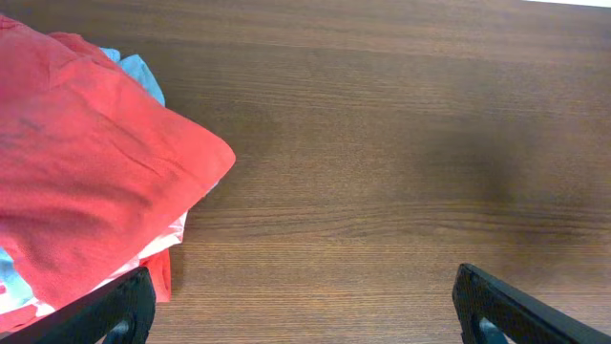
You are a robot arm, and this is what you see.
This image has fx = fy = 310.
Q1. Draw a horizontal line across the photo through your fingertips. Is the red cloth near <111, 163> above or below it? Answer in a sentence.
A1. In the photo, the red cloth near <111, 163> is above the fingertips.

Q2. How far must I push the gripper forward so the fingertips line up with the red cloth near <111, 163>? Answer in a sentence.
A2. For the fingertips to be even with the red cloth near <111, 163>, the arm must advance 0.140 metres.

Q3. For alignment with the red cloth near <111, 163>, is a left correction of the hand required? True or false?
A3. True

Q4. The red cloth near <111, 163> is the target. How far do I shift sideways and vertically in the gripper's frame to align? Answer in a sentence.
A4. Move the gripper 0.147 metres to the left and 0.024 metres down.

